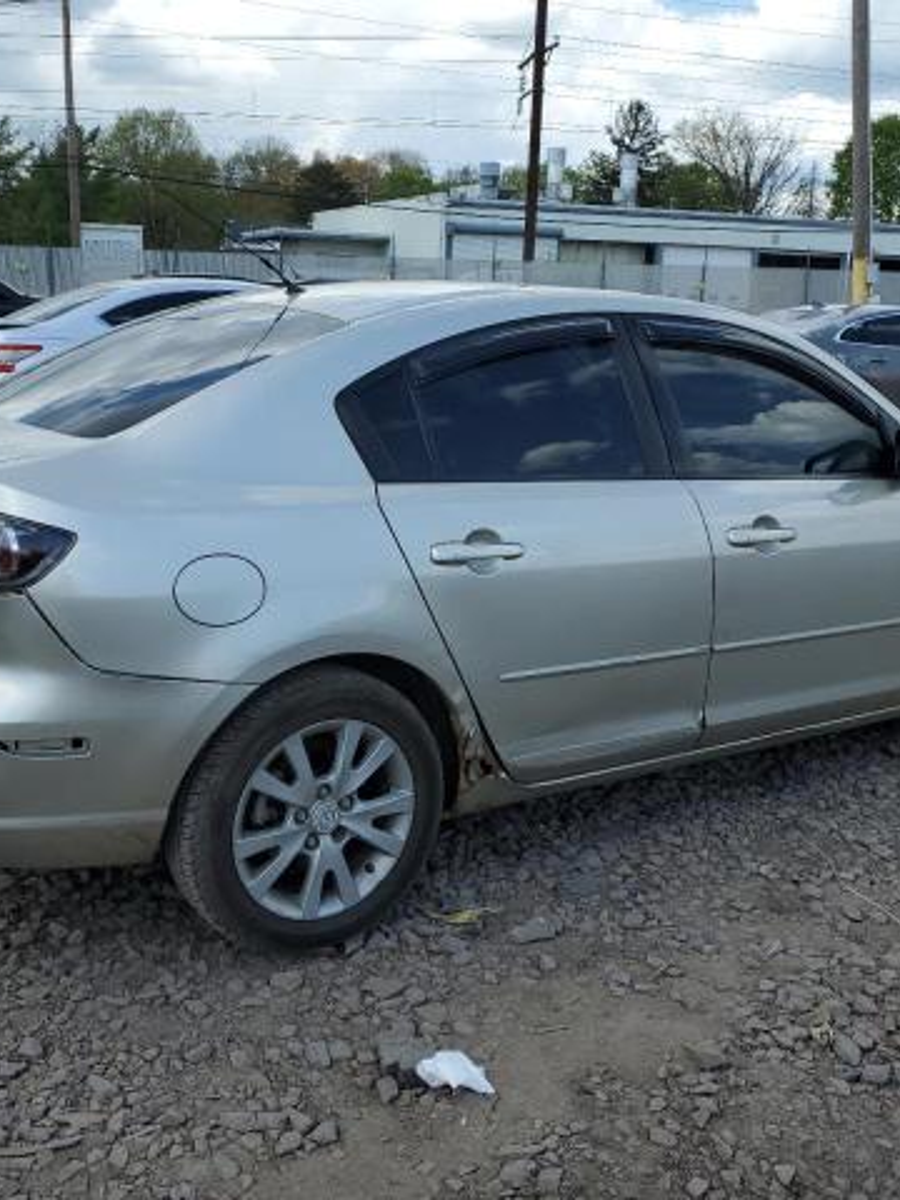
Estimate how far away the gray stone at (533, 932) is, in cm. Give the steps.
Endpoints: (510, 934), (563, 925)
True size ≈ 13.9 cm
Size in the image = sqrt((563 - 510)^2 + (934 - 925)^2) = 54 px
Focal length ≈ 1340 px
Distance = focal length * true size / size in the image = 1340 * 13.9 / 54 = 344.9 cm
